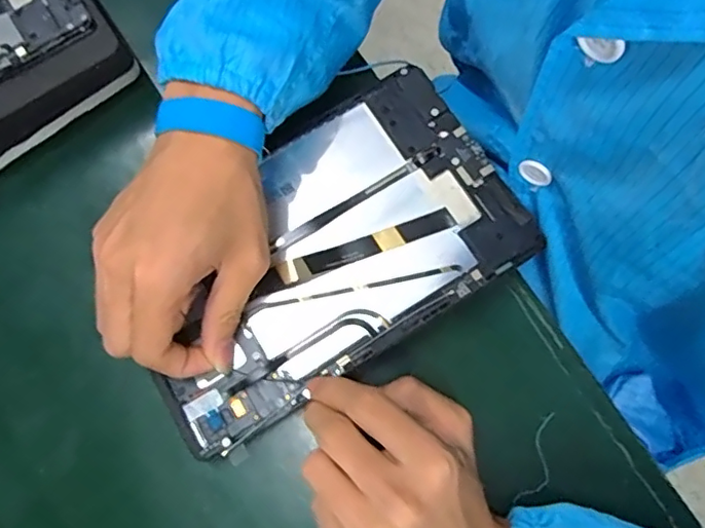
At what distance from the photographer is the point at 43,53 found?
0.369 meters

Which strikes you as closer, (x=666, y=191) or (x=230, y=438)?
(x=666, y=191)

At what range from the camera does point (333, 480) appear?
0.279 m

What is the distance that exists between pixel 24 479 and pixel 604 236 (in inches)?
14.29

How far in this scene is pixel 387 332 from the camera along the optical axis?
0.342 m

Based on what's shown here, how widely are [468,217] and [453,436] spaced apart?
0.132 metres

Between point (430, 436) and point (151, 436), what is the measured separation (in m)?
0.185

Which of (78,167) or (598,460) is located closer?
(598,460)

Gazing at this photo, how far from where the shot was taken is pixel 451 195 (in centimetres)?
36.4

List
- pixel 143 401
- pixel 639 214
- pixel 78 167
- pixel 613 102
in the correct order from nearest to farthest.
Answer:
pixel 613 102, pixel 639 214, pixel 143 401, pixel 78 167

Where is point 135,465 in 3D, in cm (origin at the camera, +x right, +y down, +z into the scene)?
(-13.4, 12.5, 35.6)

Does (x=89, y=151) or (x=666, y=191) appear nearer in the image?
(x=666, y=191)

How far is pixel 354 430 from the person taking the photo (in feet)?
0.937

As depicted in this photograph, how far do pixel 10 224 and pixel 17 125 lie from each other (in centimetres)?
6.9

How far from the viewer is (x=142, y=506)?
0.351 metres

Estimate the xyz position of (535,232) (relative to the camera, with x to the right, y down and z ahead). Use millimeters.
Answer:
(113, -19, 355)

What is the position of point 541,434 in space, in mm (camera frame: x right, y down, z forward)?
(116, 105, 354)

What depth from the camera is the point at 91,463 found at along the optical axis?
1.159ft

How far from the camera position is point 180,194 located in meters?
0.302

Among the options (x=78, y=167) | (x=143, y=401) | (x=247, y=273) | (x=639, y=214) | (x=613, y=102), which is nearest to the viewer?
(x=613, y=102)

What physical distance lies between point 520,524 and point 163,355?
0.684ft

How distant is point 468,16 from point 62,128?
0.932ft

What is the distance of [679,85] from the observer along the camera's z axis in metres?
0.199
